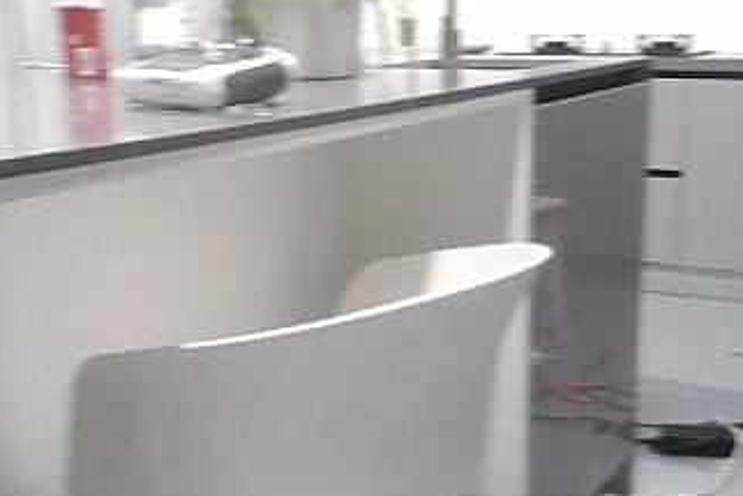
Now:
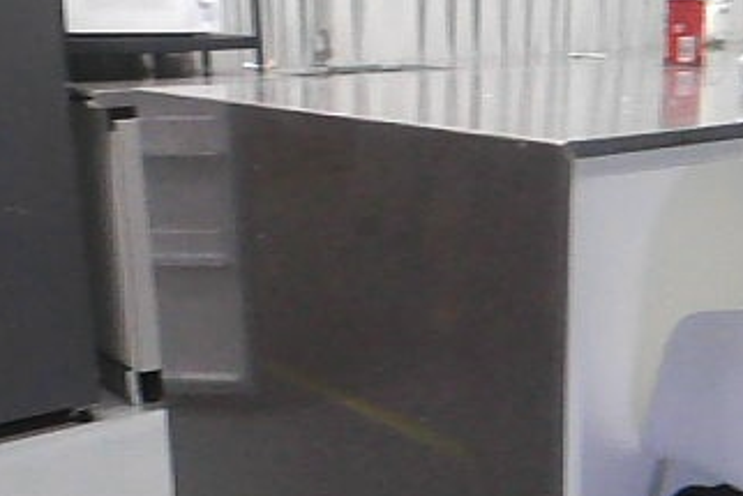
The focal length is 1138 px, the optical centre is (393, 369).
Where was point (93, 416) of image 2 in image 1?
out of view
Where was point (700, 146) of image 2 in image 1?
[11, 181]
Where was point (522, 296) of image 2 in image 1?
out of view
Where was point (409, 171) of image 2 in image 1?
out of view
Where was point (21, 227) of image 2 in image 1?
out of view
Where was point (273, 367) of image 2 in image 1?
out of view
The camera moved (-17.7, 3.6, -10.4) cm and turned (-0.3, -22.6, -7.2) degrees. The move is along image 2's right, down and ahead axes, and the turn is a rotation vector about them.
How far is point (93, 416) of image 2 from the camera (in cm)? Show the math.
Match in image 1: out of view, so can't triangulate
Depth ≈ 299.1 cm
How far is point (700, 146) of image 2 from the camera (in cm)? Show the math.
Match in image 1: (11, 181)
Lens distortion: small
With the camera's turn undone = (11, 181) rotated by (0.3, 22.6, 7.2) degrees = (498, 167)
Disparity in x = 498 - 700 = -202 px
Pixels from centre = 498 - 393 = 105 px
Depth = (focal length × move right - pixels from centre × move ahead) / disparity = (1138 × (-17.7) - 105 × (-10.4)) / (-202) = (-20142.6 - (-1092)) / (-202) = -19050.6 / (-202) = 94.3 cm
